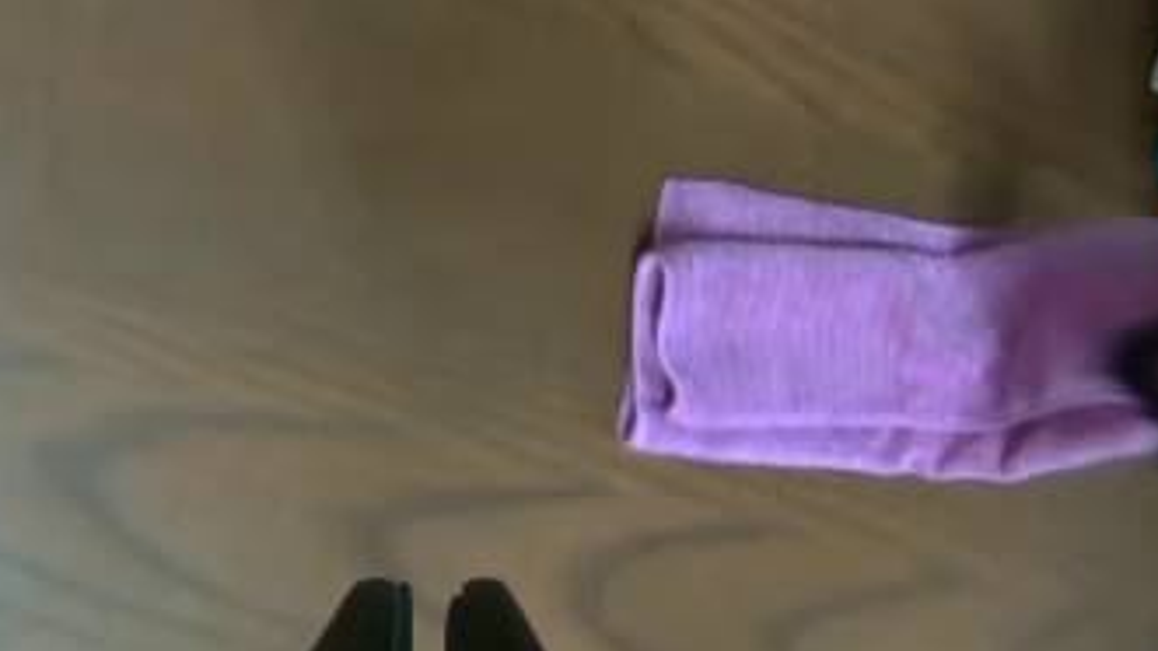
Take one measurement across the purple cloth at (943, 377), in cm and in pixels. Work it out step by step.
Real span ≈ 11.5 cm
Edges: (936, 478), (954, 230)
Apparent span = √((954 - 936)² + (478 - 230)²) = 249 px
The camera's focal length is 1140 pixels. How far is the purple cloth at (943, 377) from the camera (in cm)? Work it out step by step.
Distance from the camera = focal length · real span / apparent span = 1140 · 11.5 / 249 = 52.7 cm
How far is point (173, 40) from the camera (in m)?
0.418
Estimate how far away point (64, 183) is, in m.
0.402
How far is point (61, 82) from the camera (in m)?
0.404
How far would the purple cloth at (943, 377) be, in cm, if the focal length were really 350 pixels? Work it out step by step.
Distance from the camera = focal length · real span / apparent span = 350 · 11.5 / 249 = 16.2 cm
